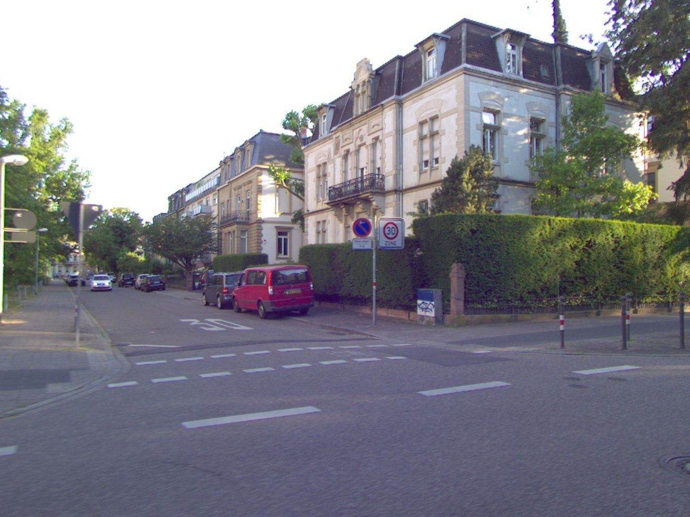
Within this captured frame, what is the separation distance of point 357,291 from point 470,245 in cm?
480

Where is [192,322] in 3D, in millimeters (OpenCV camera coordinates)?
(-4951, 1997, 15937)

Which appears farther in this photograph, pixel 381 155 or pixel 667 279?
pixel 381 155

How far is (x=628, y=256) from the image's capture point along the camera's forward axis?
62.6 feet

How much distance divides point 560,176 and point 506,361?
15383 mm

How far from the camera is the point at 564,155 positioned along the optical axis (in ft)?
78.5

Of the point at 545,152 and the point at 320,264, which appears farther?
the point at 545,152

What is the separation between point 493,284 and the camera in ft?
51.4

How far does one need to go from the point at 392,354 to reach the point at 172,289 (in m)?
37.3

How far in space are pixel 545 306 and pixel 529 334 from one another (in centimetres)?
448

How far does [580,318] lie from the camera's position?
1638cm

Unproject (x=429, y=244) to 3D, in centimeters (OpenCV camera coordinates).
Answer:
(258, -41, 1563)

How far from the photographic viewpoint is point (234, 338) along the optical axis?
11820 millimetres

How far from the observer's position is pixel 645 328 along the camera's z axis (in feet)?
45.2

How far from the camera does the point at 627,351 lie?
10143 millimetres

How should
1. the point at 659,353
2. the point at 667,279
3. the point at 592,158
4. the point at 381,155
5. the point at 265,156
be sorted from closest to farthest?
the point at 659,353
the point at 667,279
the point at 592,158
the point at 381,155
the point at 265,156

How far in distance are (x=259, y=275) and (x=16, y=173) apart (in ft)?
46.5

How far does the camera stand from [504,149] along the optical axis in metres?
24.5

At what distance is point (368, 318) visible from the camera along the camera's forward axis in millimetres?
16835

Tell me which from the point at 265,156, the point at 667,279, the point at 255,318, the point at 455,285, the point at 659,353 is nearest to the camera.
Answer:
the point at 659,353

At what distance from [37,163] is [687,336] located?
206 feet

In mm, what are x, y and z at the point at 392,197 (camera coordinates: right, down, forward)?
(2480, -3122, 26943)

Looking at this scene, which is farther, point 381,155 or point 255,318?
point 381,155
